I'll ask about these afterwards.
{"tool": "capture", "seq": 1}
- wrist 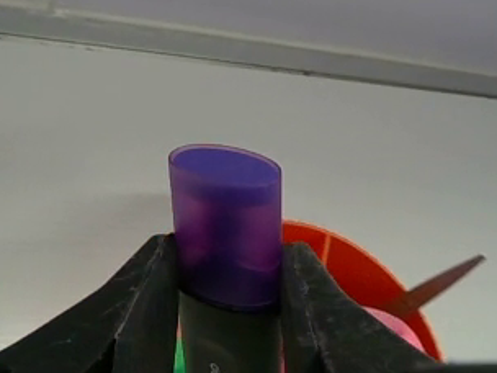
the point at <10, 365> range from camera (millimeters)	77
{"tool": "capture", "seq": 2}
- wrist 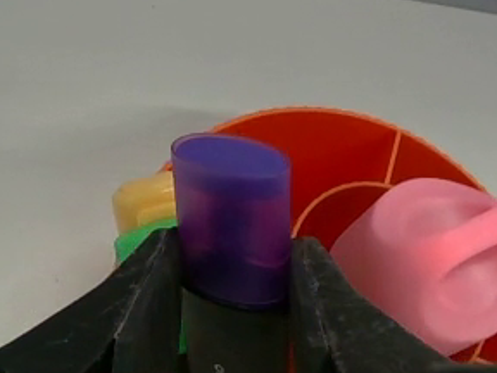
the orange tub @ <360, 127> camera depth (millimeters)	244
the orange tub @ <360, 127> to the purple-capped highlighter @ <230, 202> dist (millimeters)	124
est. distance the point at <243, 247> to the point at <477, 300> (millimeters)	56
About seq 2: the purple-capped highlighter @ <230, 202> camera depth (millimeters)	131
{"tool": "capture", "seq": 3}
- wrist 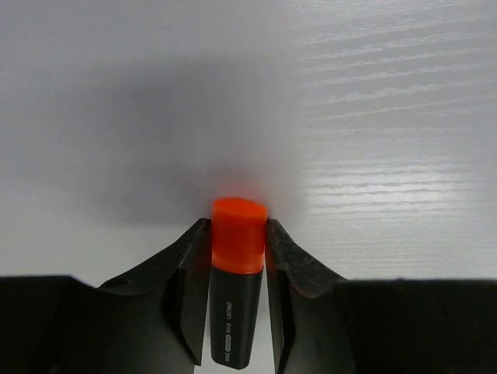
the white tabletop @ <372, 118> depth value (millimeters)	128
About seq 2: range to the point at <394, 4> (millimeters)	422
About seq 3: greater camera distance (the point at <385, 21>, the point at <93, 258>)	point at <93, 258>
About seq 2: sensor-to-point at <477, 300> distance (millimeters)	151
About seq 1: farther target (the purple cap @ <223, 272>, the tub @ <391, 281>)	tub
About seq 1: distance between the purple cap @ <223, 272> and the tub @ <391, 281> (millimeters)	172
